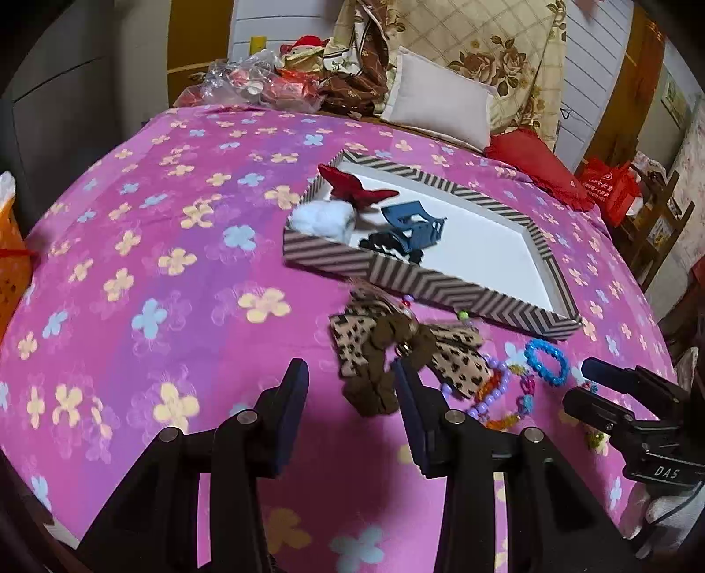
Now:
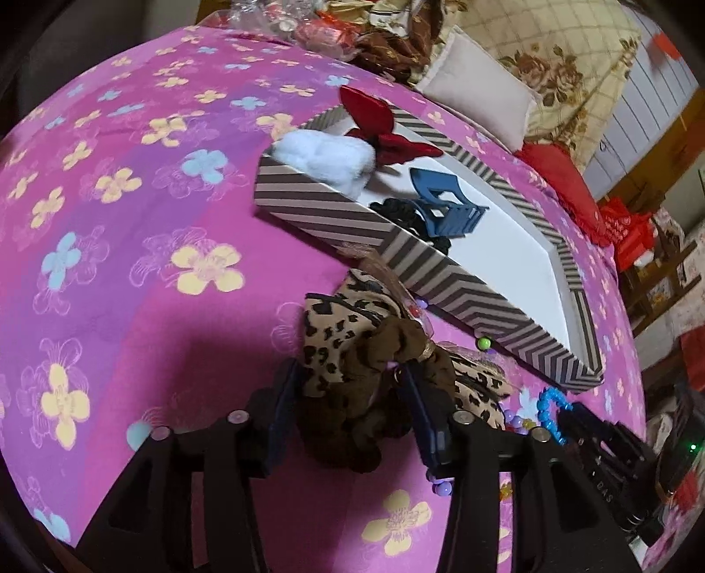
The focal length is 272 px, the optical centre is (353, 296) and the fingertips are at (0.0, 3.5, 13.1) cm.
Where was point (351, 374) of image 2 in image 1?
[368, 356]
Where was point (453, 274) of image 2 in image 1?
[418, 273]
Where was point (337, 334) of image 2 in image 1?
[355, 333]
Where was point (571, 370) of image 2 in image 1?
[543, 319]
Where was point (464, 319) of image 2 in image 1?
[440, 301]
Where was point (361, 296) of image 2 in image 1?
[363, 304]
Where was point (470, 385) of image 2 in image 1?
[451, 344]
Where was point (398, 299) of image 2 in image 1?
[387, 301]
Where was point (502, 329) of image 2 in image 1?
[470, 300]
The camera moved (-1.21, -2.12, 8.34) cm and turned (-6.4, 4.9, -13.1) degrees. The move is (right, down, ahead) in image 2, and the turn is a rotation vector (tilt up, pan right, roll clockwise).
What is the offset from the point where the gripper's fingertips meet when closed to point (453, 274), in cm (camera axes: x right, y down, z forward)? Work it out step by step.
Same point in image 1: (418, 273)
Lens distortion: small
With the camera's turn undone = (418, 273) rotated by (6.4, -4.9, 13.1) degrees = (402, 256)
Disparity in x = 402 - 453 = -51 px
Pixels from centre = 402 - 353 = 49 px
Depth = (focal length * move right - pixels from centre * move ahead) / disparity = (272 * (-1.21) - 49 * 8.34) / (-51) = (-329.12 - 408.66) / (-51) = -737.78 / (-51) = 14.5 cm
Right of the camera: about 5.6 cm
Down from the camera: about -1.2 cm
Offset = (right, down, depth) - fingertips = (5.6, -1.2, 14.5) - (0.0, 3.5, 13.1) = (5.6, -4.7, 1.4) cm
Between the fingers? no
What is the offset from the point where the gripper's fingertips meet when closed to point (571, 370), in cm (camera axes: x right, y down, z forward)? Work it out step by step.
Same point in image 1: (543, 319)
Lens distortion: too large to triangulate
Depth by eye: about 16.1 cm
Right of the camera: about 17.8 cm
Down from the camera: about 6.0 cm
Offset = (right, down, depth) - fingertips = (17.8, 6.0, 16.1) - (0.0, 3.5, 13.1) = (17.8, 2.5, 3.0) cm
Between the fingers? no
